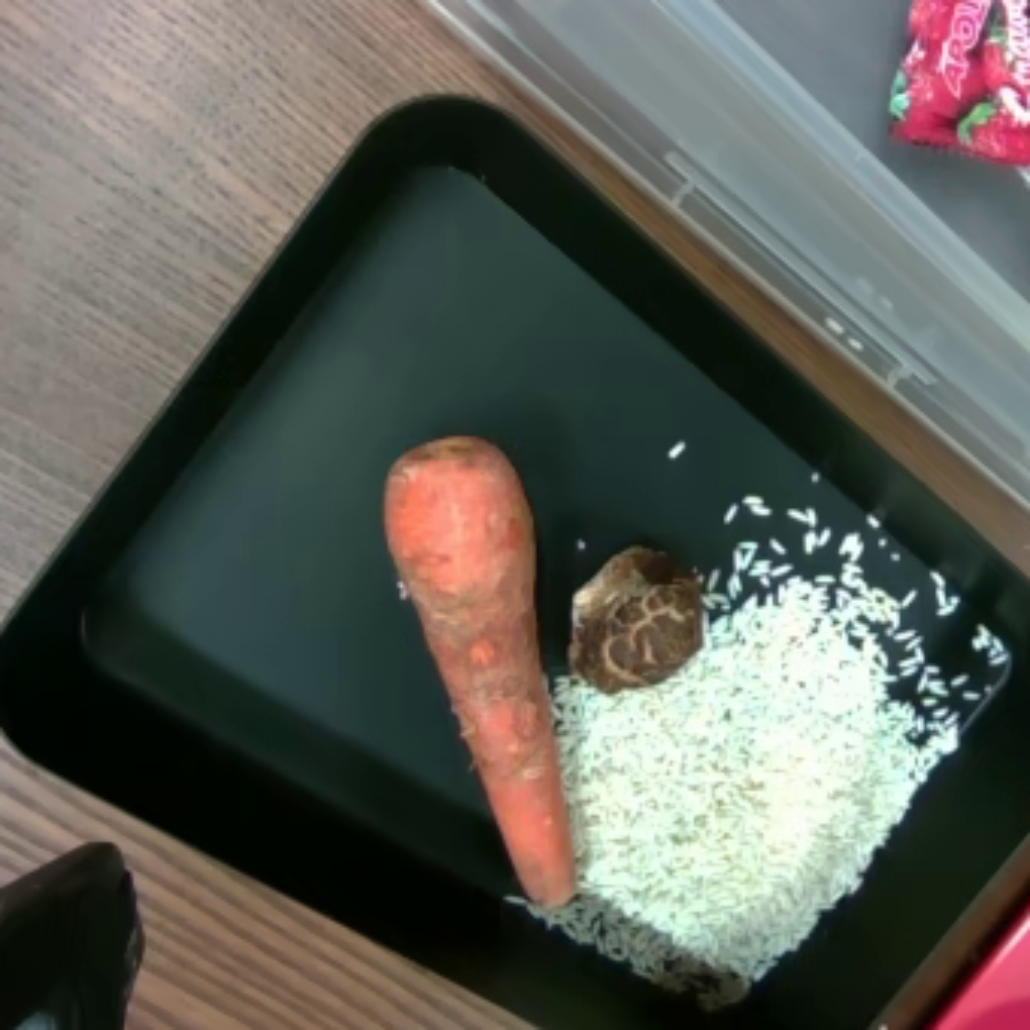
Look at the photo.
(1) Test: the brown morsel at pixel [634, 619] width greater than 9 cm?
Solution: no
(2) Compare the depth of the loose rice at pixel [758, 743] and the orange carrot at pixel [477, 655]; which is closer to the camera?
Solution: orange carrot
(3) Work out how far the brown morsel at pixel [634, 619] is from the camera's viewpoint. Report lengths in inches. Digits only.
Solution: 10.8
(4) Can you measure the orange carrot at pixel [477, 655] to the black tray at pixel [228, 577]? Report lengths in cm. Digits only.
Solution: 7.3
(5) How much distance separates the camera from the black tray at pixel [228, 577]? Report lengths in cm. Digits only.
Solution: 26.9
